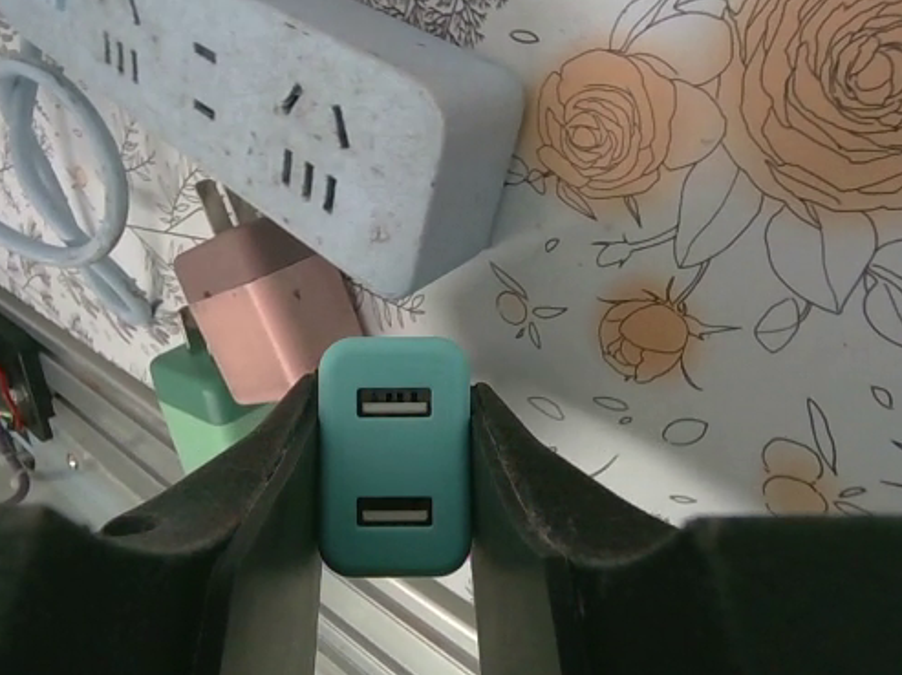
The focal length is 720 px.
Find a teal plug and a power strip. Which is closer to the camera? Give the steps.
Teal plug: at (396, 489), depth ≈ 11.8 cm
Power strip: at (258, 105), depth ≈ 14.5 cm
Compare the depths: 11.8 < 14.5
Closer to the camera: teal plug
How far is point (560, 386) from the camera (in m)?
0.153
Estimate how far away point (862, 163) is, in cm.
10.1
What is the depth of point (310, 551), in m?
0.096
